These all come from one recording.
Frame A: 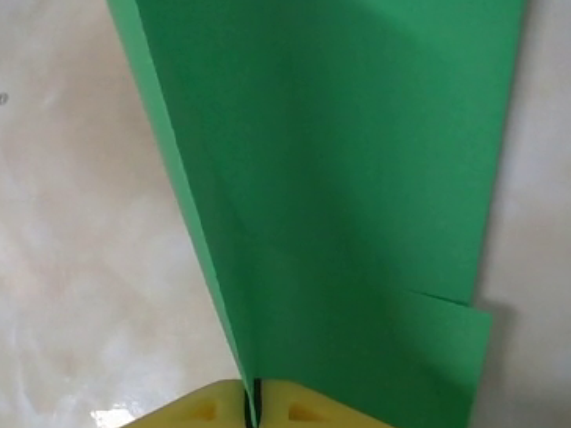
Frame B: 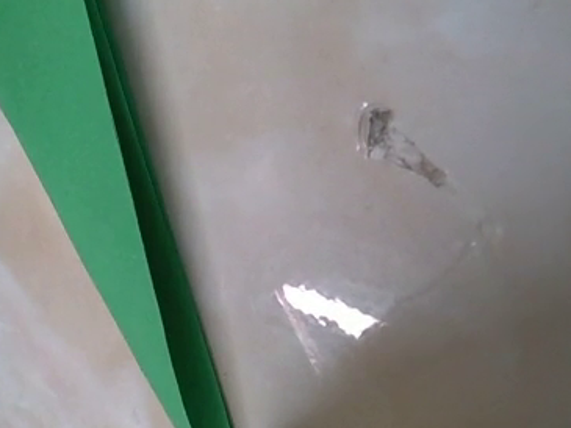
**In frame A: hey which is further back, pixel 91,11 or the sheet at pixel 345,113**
pixel 91,11

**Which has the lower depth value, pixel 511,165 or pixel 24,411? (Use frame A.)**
pixel 511,165

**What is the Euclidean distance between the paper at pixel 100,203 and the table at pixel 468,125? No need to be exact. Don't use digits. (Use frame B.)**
six centimetres

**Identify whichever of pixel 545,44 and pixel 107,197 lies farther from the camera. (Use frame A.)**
pixel 107,197

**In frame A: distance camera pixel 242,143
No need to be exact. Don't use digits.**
twelve centimetres

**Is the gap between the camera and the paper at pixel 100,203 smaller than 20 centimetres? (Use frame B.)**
yes

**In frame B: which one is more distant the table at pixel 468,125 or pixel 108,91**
pixel 108,91

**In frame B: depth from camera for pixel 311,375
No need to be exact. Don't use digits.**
eight centimetres

